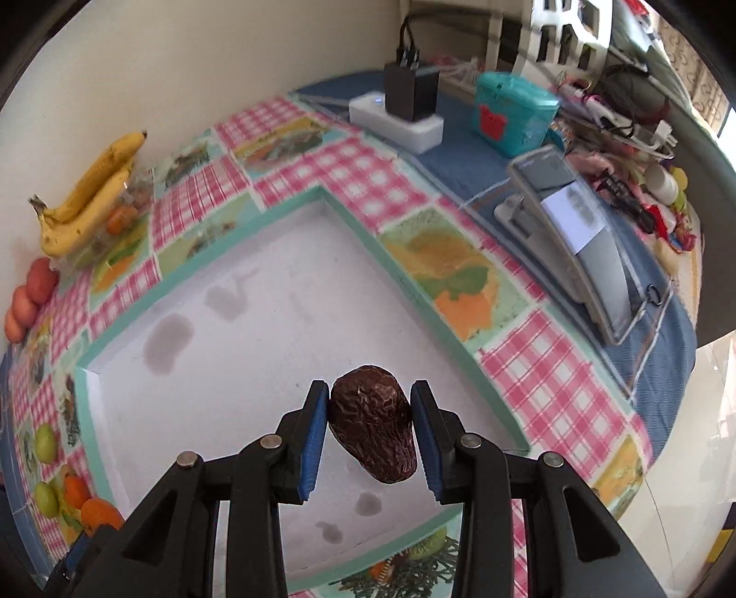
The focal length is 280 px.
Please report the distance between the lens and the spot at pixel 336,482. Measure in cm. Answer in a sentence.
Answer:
Measured from the camera, the spot at pixel 336,482 is 14.4 centimetres away.
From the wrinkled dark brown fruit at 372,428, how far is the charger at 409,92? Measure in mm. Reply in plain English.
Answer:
Straight-line distance, the wrinkled dark brown fruit at 372,428 to the charger at 409,92: 278 millimetres.
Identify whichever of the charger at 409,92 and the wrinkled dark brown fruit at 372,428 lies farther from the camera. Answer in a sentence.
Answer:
Of the charger at 409,92 and the wrinkled dark brown fruit at 372,428, the one with the larger depth is the charger.
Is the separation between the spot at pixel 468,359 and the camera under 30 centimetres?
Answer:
Yes.
